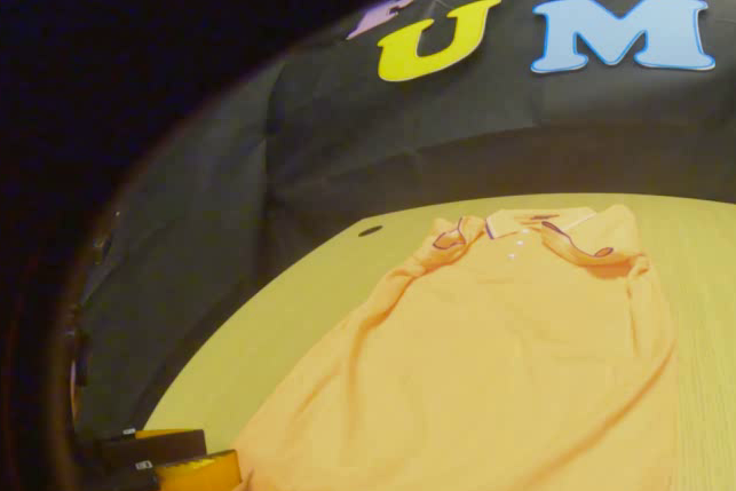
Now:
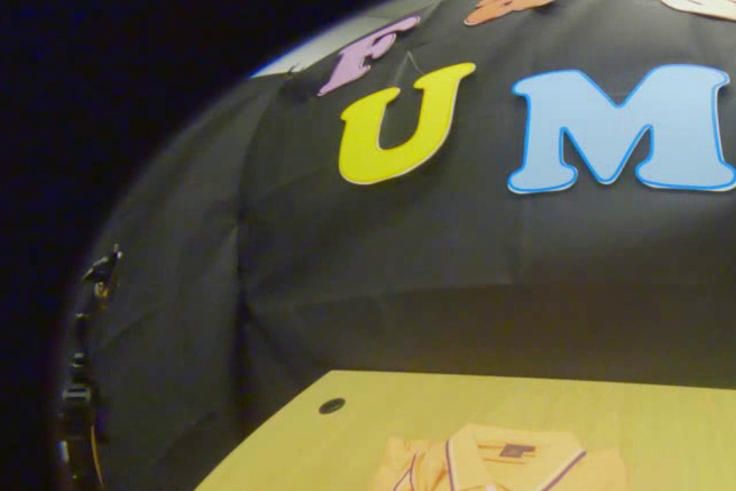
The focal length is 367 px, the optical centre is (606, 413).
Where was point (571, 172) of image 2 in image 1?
[583, 58]
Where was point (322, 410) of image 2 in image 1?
[361, 235]
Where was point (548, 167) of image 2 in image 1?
[564, 56]
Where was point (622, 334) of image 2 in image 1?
[626, 161]
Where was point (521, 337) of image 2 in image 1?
[542, 166]
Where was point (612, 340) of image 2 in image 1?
[618, 166]
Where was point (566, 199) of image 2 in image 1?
[578, 75]
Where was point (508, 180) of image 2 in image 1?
[531, 65]
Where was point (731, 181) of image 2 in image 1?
[710, 64]
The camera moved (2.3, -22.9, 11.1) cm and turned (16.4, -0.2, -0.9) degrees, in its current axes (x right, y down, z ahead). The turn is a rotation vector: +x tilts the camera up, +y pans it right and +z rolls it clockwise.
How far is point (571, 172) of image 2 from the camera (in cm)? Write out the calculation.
Same point in image 1: (583, 58)
Lens distortion: too large to triangulate
Depth by eye ≈ 43.1 cm
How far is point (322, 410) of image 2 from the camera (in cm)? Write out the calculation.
Same point in image 1: (361, 235)
Lens distortion: too large to triangulate
Depth by eye ≈ 49.4 cm
